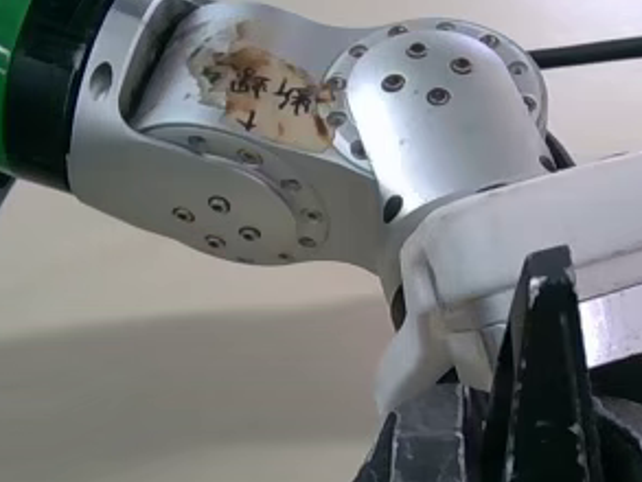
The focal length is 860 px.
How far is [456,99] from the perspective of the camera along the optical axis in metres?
0.187

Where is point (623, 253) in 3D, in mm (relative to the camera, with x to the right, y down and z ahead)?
(41, 1, 110)

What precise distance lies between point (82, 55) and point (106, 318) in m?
0.120

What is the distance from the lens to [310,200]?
0.209m

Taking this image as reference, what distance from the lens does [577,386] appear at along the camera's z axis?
2.70 inches

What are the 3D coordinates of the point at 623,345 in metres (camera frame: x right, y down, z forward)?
(0.041, 0.014, 0.110)

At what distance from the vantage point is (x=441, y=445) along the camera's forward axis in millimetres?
72

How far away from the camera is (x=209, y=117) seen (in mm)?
203

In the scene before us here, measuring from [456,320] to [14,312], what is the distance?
237mm

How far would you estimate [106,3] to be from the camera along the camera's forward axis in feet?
0.700

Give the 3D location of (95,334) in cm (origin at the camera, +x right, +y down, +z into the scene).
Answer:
(-7.4, 3.2, 30.0)

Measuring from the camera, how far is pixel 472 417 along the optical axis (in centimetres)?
8.1

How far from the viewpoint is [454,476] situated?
0.222 feet

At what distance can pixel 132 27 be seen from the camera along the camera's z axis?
20.9 cm
